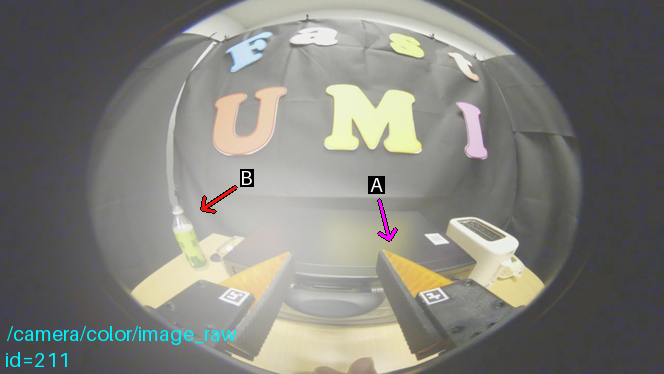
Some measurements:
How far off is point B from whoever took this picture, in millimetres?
The depth is 545 millimeters.
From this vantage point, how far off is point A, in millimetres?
235 millimeters or so.
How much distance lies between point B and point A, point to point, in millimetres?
Looks like 715 millimeters.
